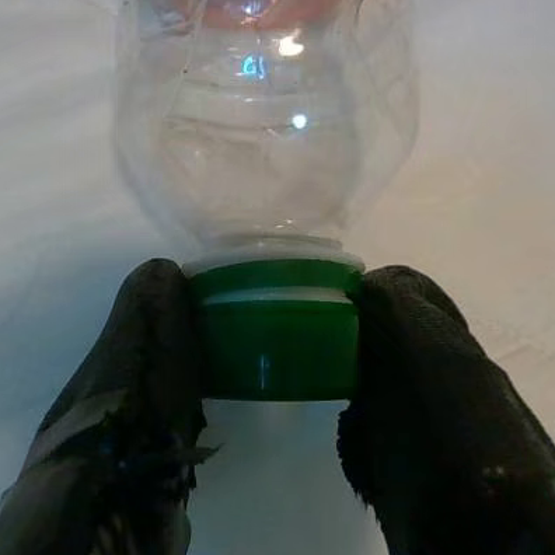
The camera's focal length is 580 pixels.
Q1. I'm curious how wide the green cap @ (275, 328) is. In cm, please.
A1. ~2 cm.

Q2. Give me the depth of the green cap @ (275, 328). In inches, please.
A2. ~3 in.

